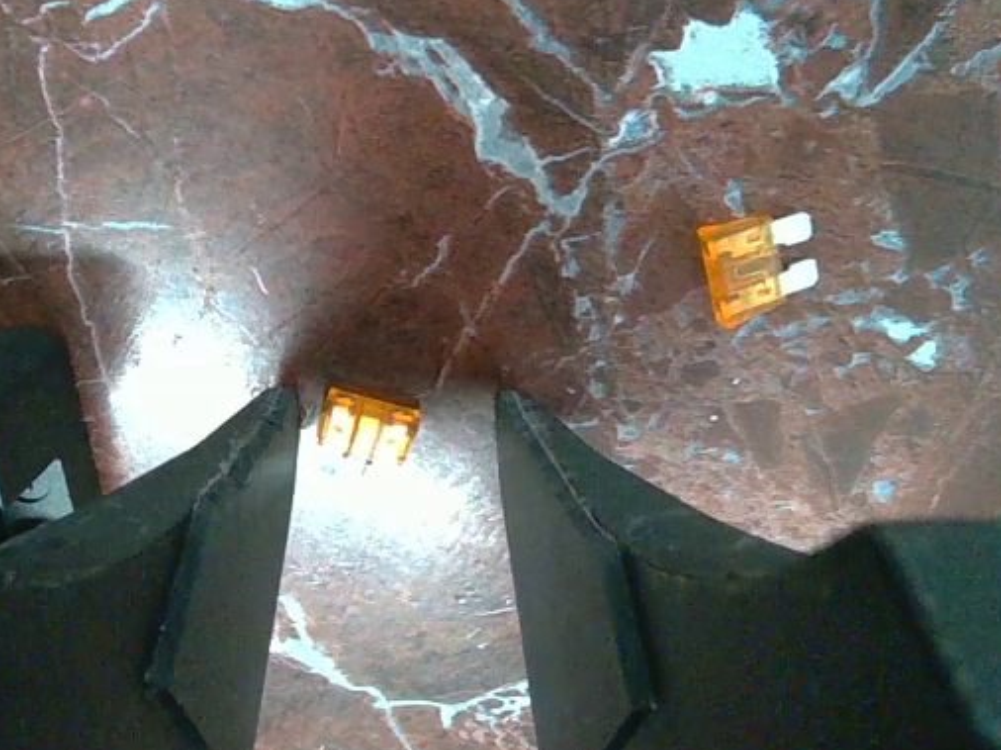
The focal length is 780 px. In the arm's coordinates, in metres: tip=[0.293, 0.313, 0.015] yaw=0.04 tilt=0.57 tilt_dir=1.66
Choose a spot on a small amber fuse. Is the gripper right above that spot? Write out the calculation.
Small amber fuse: at (748, 283)
Going straight down, the gripper lands at: (371, 405)
Gap right in the image ≈ 0.069 m
Gap up in the image ≈ 0.024 m
Image right, in the arm's axes = (cos(yaw), sin(yaw)) = (cos(0.04), sin(0.04)) = (0.999, 0.040)
Image up, in the arm's axes = (-sin(yaw), cos(yaw)) = (-0.040, 0.999)
Move = gap right × image right + gap up × image up = 0.069 × (0.999, 0.040) + 0.024 × (-0.040, 0.999) = (0.068, 0.027) m
Goal = tip + move = (0.293, 0.313) + (0.068, 0.027) = (0.361, 0.340) m
Distance to move = √(0.068² + 0.027²) = 0.073 m
Lined up (within 0.02 m)? 0.073 ≥ 0.02, so no
